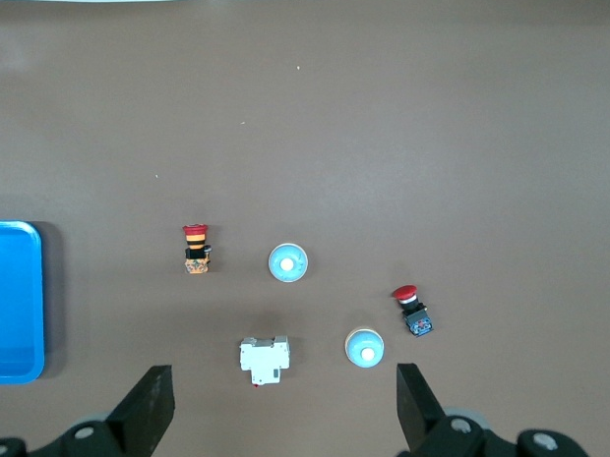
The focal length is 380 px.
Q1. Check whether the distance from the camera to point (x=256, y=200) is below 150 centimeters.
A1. yes

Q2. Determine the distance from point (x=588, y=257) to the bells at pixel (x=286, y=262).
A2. Roughly 50.7 centimeters in a straight line.

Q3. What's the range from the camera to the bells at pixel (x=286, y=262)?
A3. About 59.3 centimeters.

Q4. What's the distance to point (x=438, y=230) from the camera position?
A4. It's roughly 63.0 centimeters from the lens.

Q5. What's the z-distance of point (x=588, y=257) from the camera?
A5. Point (x=588, y=257) sits about 62.9 centimeters away.

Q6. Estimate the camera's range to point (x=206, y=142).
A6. About 62.7 centimeters from the camera.

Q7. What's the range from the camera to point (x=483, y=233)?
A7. Approximately 62.9 centimeters.

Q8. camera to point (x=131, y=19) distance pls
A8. Its depth is about 62.0 centimeters.

